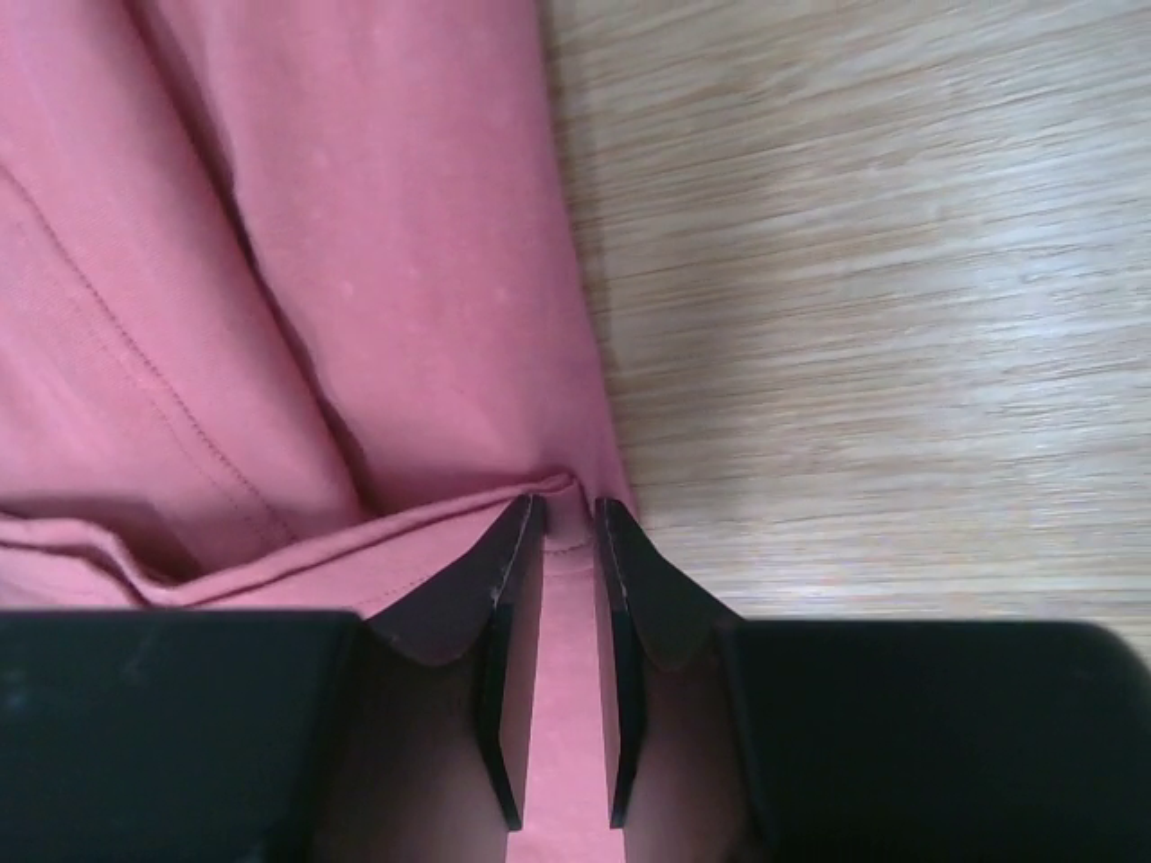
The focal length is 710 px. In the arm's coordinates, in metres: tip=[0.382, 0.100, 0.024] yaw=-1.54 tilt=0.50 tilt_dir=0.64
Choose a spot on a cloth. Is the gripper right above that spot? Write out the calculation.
Cloth: at (297, 346)
Spot straight below the gripper: (566, 513)
Offset right in the picture: about -0.060 m
Offset up in the picture: about 0.032 m
Picture right, in the arm's axes = (cos(yaw), sin(yaw)) = (cos(-1.54), sin(-1.54)) = (0.031, -1.000)
Picture up, in the arm's axes = (-sin(yaw), cos(yaw)) = (1.000, 0.031)
Move = offset right * picture right + offset up * picture up = -0.060 * (0.031, -1.000) + 0.032 * (1.000, 0.031) = (0.030, 0.061) m
New position = tip + move = (0.382, 0.100) + (0.030, 0.061) = (0.412, 0.161) m
Length of the move = sqrt(0.030^2 + 0.061^2) = 0.068 m
Lined up (within 0.02 m)? 0.068 >= 0.02, so no
